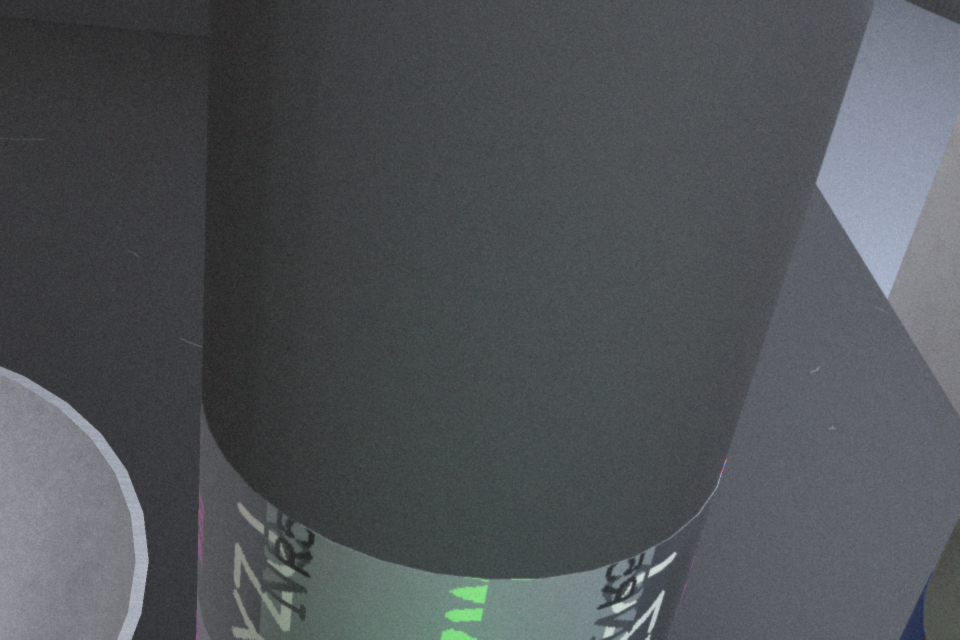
the spot at <529, 387> z distance from camera: 15.8 cm
distance camera to the spot at <105, 623>: 30.5 cm
lens-to-spot at <455, 606> distance: 17.9 cm
the spot at <63, 386> distance from viewpoint: 43.8 cm
lens-to-spot at <403, 457> distance: 16.6 cm
